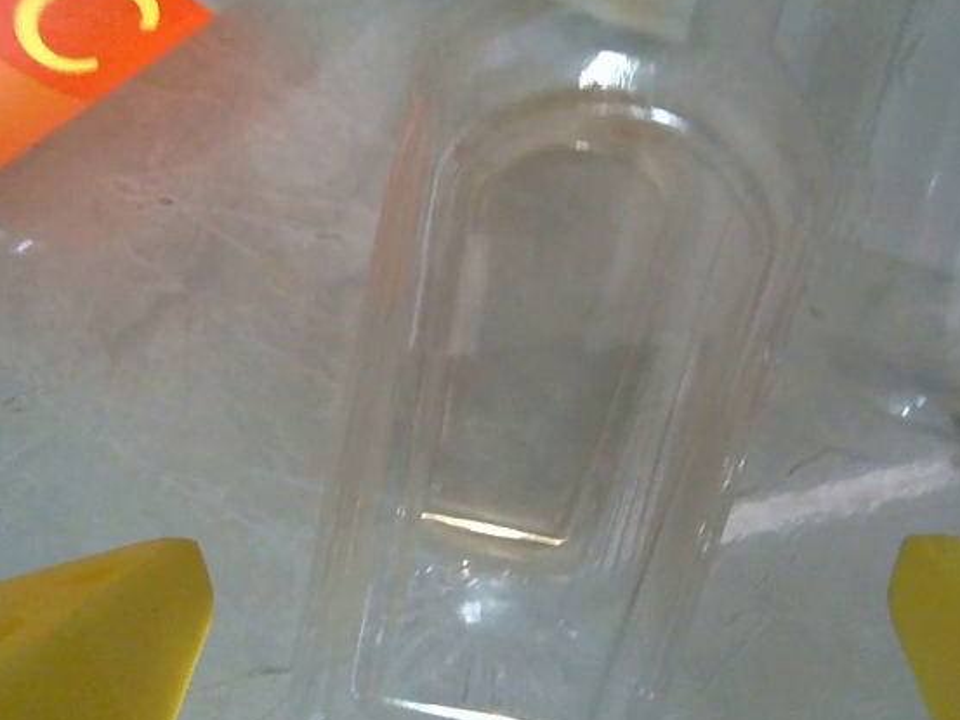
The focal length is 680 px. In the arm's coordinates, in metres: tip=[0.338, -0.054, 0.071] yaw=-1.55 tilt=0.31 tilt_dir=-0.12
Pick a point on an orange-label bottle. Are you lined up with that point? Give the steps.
Orange-label bottle: at (92, 11)
Going straight down, the gripper lands at: (536, 445)
Offset right in the picture ≈ -0.058 m
Offset up in the picture ≈ 0.076 m
Picture right, in the arm's axes = (cos(yaw), sin(yaw)) = (cos(-1.55), sin(-1.55)) = (0.021, -1.000)
Picture up, in the arm's axes = (-sin(yaw), cos(yaw)) = (1.000, 0.021)
Move = offset right × picture right + offset up × picture up = -0.058 × (0.021, -1.000) + 0.076 × (1.000, 0.021) = (0.075, 0.060) m
Goal = tip + move = (0.338, -0.054) + (0.075, 0.060) = (0.413, 0.006) m
Length of the move = √(0.075² + 0.060²) = 0.096 m
Lined up (within 0.02 m)? 0.096 ≥ 0.02, so no
